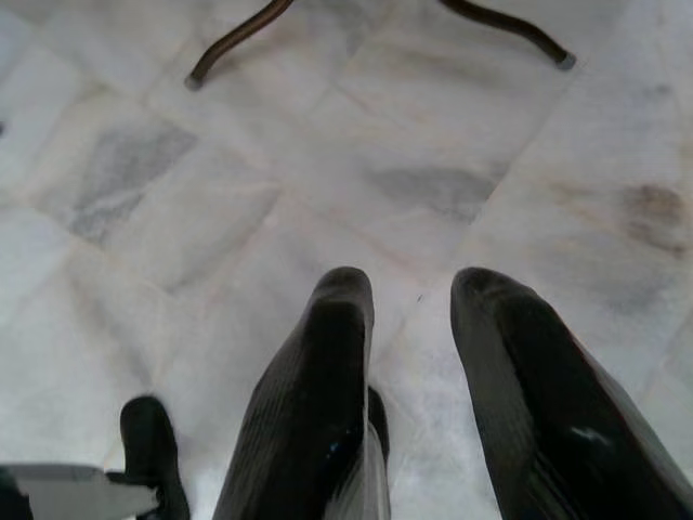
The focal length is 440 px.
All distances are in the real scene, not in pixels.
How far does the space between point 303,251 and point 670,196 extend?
0.57 meters

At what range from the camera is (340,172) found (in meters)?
0.72

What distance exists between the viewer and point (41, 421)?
67.0 cm

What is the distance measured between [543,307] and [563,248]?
0.66 m

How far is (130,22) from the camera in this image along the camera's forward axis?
33.52 inches

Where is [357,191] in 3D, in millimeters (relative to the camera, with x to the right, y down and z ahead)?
(17, -109, 706)

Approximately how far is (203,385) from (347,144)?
0.44 meters

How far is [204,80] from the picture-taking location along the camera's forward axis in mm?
801

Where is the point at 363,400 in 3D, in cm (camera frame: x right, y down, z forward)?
(0.2, 2.0, 6.3)

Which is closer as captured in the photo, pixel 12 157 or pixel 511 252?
pixel 511 252

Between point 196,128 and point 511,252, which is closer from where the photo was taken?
point 511,252

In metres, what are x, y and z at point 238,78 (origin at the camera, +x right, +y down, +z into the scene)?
(-0.198, -0.329, 0.794)

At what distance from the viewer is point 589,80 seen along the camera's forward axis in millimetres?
727

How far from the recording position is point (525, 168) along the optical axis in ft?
2.27

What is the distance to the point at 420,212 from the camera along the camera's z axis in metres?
0.69

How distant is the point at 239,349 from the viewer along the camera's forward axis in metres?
0.67

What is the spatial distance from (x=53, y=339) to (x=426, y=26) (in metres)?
0.83

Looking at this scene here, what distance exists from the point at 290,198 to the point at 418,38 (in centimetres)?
38.1

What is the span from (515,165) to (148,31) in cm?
73.1

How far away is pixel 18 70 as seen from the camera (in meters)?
0.85

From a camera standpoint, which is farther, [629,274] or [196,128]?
[196,128]
